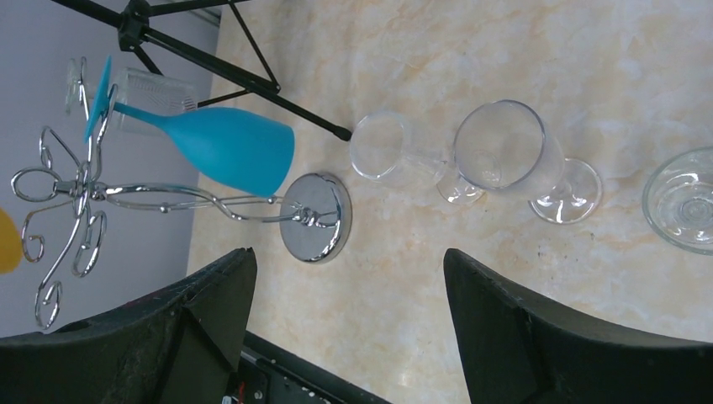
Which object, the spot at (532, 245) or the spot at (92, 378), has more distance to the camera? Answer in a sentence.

The spot at (532, 245) is the more distant one.

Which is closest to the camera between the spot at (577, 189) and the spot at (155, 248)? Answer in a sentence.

The spot at (577, 189) is the nearer one.

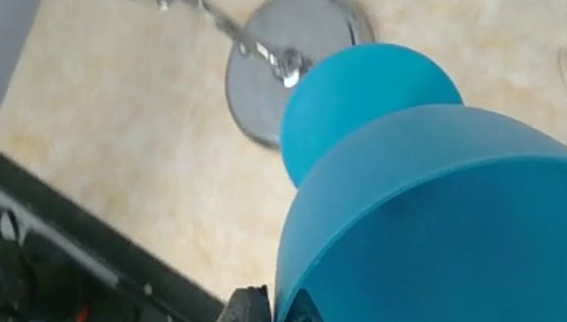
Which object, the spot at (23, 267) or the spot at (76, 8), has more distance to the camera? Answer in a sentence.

The spot at (76, 8) is the more distant one.

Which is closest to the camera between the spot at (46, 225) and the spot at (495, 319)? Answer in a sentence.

The spot at (495, 319) is the nearer one.

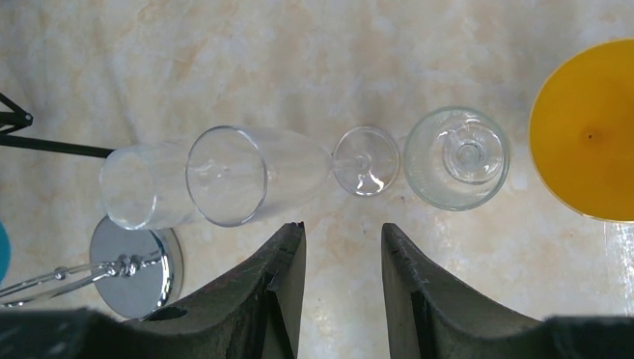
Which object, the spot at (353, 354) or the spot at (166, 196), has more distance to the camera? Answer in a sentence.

The spot at (353, 354) is the more distant one.

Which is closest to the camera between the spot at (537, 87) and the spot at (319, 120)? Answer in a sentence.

The spot at (537, 87) is the nearer one.

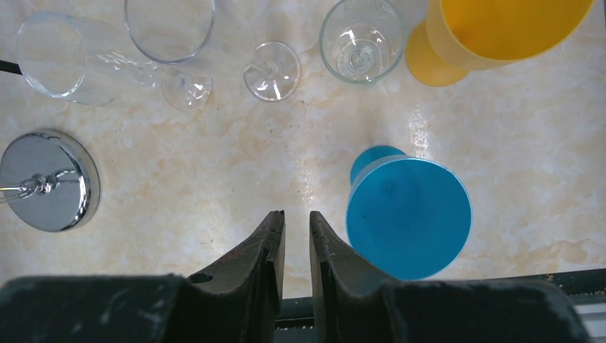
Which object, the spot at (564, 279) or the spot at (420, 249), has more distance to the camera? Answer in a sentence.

The spot at (564, 279) is the more distant one.

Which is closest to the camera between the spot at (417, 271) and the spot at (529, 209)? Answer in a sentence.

The spot at (417, 271) is the nearer one.

